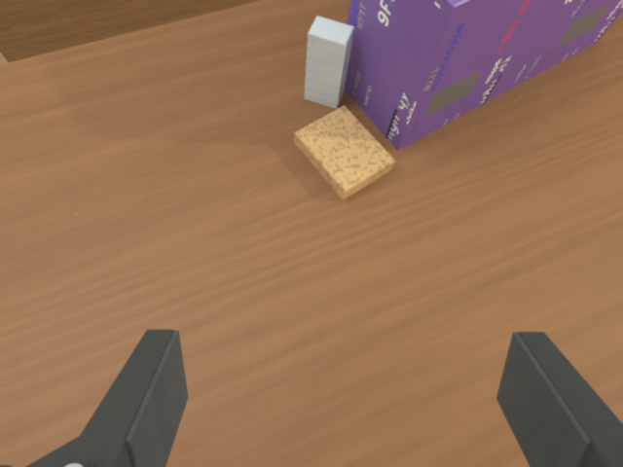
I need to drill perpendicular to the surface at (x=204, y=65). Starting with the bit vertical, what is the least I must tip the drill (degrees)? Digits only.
0
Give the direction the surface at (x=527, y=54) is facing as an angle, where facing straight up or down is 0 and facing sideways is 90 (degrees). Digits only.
90
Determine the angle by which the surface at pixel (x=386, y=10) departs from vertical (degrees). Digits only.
0
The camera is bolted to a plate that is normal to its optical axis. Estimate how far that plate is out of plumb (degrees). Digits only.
65
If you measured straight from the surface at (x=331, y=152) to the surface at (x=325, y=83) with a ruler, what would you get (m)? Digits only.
0.054
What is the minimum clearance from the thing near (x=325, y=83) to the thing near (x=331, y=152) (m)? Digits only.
0.008
